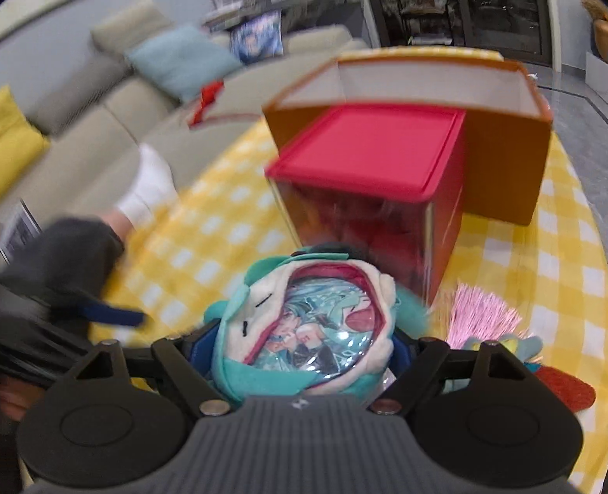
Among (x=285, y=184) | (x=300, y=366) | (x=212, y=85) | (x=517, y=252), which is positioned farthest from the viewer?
(x=212, y=85)

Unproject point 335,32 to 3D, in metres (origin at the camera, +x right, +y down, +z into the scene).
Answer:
(0.161, -1.071, 1.159)

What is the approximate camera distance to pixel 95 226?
0.34 meters

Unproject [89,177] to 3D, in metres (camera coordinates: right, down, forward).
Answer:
(-0.777, -0.259, 0.828)

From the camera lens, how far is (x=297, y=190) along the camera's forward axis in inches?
7.44

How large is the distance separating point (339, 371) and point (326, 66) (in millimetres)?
434

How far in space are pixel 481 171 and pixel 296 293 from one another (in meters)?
0.20

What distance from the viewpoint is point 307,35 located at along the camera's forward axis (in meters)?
1.19

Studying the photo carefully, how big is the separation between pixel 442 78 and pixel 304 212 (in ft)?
1.07

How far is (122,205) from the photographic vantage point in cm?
44.9

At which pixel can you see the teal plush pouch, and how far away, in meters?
(306,323), 0.116 meters

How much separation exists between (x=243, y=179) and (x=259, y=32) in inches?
48.70

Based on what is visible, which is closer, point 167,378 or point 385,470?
point 385,470

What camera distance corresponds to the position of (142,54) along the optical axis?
918mm

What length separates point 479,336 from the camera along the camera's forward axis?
17.8 centimetres

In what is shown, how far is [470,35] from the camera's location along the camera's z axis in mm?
1711

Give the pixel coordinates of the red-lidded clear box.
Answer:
(368, 179)

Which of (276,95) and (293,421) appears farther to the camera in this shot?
(276,95)

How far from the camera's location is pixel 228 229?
0.36 m
